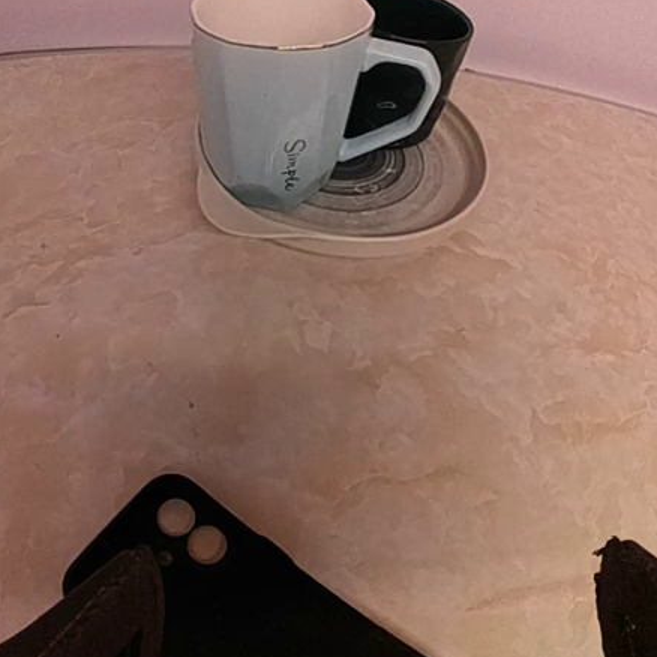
> Would the gripper have to move left or right to meet the black mug @ (417,18)?
right
> What's the hand-relative offset to the blue mug @ (251,78)?
4.9 cm to the left, then 8.9 cm up, then 15.8 cm forward
> How much further along its pointing direction must the tool tip go to reach the level of the black mug @ (417,18)?
about 30.5 cm
> need the TCP aimed at the black mug @ (417,18), camera frame up or down?
up
